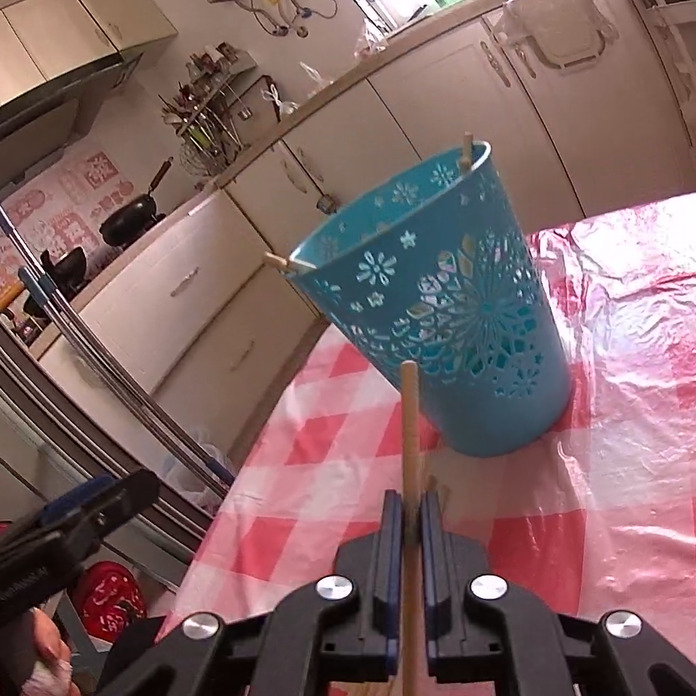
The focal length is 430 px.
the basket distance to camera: 0.175 meters
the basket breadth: 0.100 meters
